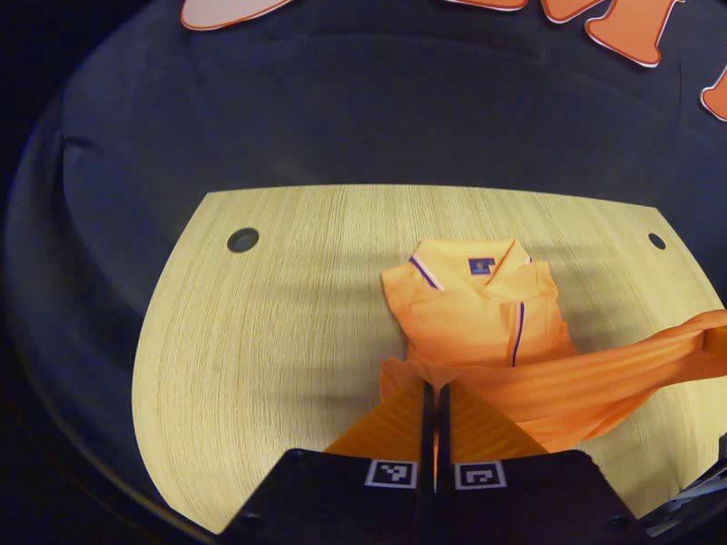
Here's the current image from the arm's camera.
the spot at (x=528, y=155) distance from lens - 405 millimetres
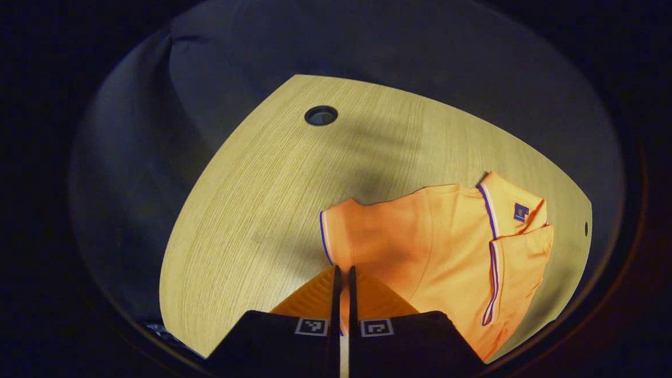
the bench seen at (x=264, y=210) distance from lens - 231 millimetres
